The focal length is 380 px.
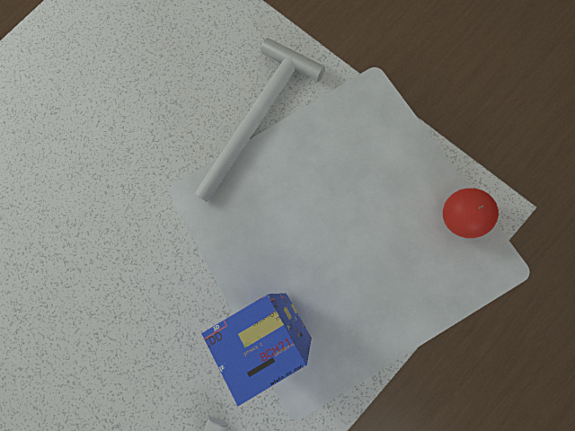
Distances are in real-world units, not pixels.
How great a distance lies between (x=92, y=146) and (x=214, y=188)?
0.236 meters

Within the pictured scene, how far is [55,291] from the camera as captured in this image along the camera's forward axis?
23.66 inches

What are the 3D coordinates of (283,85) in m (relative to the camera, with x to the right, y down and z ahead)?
(-0.007, -0.213, 0.620)

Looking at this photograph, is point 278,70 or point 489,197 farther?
point 278,70

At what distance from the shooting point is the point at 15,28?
0.707 metres

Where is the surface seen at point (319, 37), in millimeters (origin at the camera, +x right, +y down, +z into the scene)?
(115, -643, 1365)

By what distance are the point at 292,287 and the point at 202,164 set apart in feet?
0.813

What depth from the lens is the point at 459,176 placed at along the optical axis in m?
0.582

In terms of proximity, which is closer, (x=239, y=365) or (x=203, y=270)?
(x=239, y=365)

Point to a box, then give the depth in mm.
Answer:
[259,346], 355 mm

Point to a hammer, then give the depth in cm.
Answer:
[259, 109], 60.5 cm

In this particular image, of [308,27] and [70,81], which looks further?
[308,27]

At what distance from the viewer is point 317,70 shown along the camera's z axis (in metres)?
0.608

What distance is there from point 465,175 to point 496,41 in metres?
1.004

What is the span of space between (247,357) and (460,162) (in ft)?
1.446

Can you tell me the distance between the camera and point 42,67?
26.97 inches

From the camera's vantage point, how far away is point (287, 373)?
1.143 feet

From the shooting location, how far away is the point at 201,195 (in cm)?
58.4

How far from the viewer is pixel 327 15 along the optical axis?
1.380 meters
